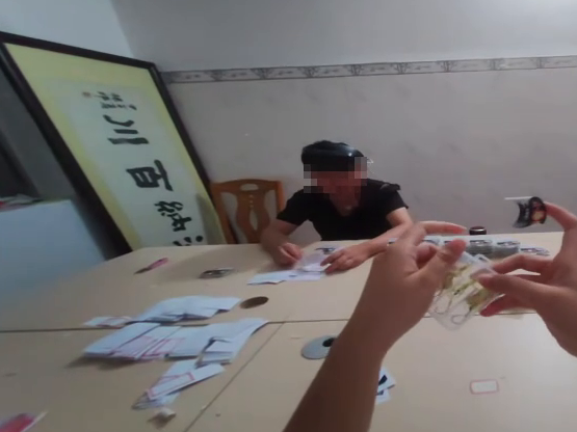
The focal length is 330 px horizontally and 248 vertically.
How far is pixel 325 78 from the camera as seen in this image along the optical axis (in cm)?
202.3

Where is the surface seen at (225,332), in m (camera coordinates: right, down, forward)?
(-0.101, 0.278, 0.709)

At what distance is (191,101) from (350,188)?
1.725 m

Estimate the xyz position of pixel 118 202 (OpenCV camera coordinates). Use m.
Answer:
(-0.829, -0.092, 2.473)

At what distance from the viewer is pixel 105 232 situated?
231.7 cm

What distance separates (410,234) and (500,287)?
0.091 m

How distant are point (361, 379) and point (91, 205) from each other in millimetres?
2301

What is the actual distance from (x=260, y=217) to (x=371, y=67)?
4.634 ft

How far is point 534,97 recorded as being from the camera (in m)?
1.559

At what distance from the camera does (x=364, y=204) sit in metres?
1.217

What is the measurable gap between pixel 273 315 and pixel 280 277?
0.205m

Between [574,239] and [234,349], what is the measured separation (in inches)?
23.64

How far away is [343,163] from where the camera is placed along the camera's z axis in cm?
109.8

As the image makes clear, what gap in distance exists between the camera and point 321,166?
1.119m

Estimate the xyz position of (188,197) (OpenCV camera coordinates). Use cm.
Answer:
(-57.9, -15.3, 274.5)

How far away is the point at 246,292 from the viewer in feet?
2.931

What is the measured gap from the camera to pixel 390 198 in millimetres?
1229

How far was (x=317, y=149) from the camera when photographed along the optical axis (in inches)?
42.69
